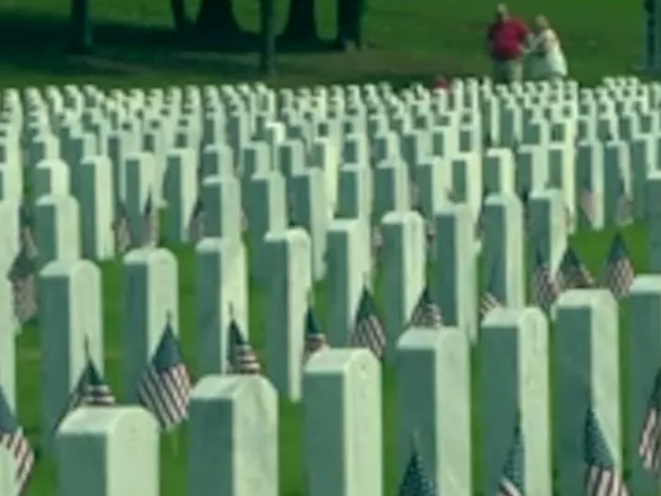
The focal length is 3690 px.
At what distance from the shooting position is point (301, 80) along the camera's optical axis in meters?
55.8

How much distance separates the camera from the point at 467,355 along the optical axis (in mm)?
11270

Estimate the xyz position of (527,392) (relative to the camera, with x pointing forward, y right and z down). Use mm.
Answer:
(11700, 627, 458)

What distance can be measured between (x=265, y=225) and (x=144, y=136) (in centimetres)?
653

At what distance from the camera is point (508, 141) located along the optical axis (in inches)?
1180

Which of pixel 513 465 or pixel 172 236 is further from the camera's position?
pixel 172 236

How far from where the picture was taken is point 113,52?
5969 cm

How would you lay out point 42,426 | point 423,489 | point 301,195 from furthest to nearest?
point 301,195, point 42,426, point 423,489

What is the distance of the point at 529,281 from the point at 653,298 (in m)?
6.70

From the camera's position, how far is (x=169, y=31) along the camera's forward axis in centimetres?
6374

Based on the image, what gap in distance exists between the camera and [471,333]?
17.6 meters

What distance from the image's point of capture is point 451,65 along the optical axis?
5926cm

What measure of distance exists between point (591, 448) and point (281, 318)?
4.57 meters

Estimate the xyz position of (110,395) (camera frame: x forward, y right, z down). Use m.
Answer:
(13.15, -0.78, 0.53)

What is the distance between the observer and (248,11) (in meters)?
69.6

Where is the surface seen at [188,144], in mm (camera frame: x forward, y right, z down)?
(28328, -1089, -794)

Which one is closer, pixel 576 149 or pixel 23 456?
pixel 23 456

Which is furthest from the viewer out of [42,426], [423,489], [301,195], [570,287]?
[301,195]

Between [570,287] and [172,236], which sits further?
[172,236]

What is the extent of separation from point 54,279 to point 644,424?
8.42 feet

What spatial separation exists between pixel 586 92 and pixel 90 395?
24859mm

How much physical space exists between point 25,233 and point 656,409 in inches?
321

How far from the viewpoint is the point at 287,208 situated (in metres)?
22.1
